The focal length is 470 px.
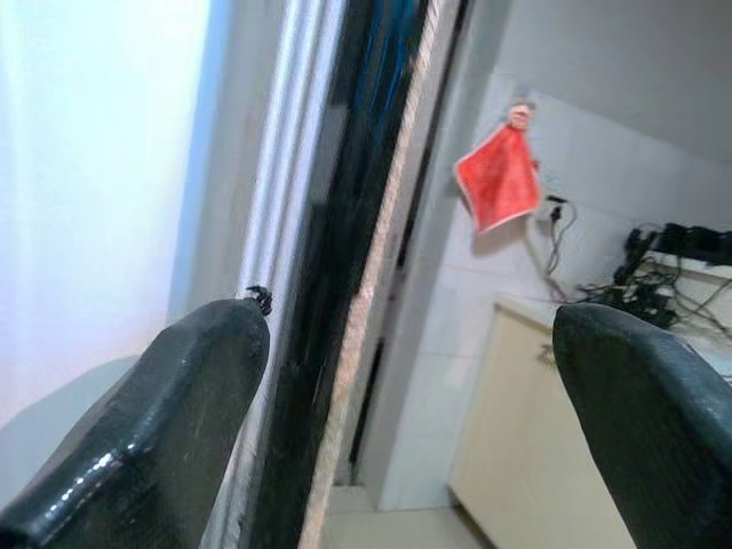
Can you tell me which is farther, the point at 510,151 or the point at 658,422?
the point at 510,151

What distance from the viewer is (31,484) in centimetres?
5.5

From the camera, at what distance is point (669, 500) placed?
0.067m

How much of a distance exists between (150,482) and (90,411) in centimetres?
1.3

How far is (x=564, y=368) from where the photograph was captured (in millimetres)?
99

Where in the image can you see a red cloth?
(499, 177)

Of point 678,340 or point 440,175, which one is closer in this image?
point 678,340

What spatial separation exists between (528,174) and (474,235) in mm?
163

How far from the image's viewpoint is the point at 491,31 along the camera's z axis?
889mm

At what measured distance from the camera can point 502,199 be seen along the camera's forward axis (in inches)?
37.66

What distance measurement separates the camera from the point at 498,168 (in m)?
0.952

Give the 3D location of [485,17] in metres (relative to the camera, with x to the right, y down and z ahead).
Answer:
(0.216, -0.489, 0.882)

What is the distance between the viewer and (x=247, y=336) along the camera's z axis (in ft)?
0.293

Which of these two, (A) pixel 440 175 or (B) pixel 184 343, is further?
(A) pixel 440 175

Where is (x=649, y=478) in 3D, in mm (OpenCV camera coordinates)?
(42, 31, 71)

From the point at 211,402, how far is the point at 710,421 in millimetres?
70

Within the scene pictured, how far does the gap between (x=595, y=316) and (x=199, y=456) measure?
0.074m

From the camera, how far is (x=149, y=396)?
63 millimetres
